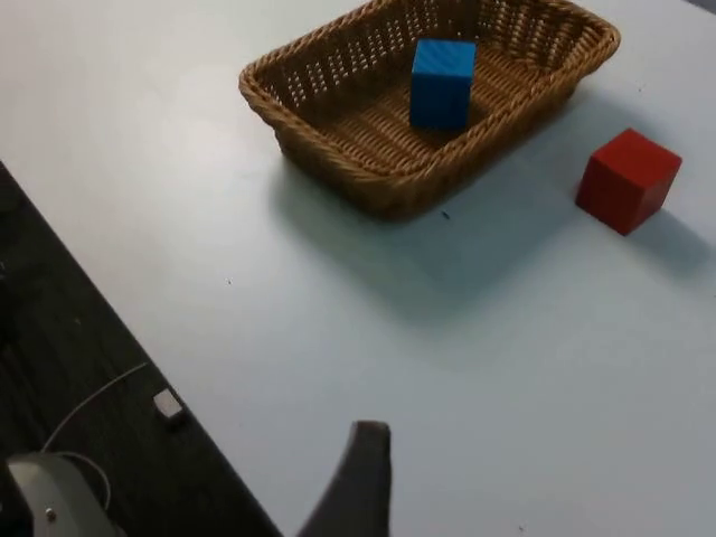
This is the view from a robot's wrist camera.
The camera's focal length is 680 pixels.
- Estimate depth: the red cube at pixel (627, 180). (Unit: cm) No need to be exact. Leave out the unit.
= 50
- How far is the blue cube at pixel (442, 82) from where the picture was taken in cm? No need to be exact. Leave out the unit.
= 56
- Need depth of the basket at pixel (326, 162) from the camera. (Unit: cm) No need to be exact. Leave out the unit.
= 50
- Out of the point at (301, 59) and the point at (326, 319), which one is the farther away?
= point at (301, 59)
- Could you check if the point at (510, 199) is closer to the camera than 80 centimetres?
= Yes.
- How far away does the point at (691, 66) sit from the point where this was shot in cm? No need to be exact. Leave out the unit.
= 68
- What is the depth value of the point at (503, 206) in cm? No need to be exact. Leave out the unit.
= 56
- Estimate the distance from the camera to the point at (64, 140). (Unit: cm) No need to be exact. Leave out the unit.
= 61
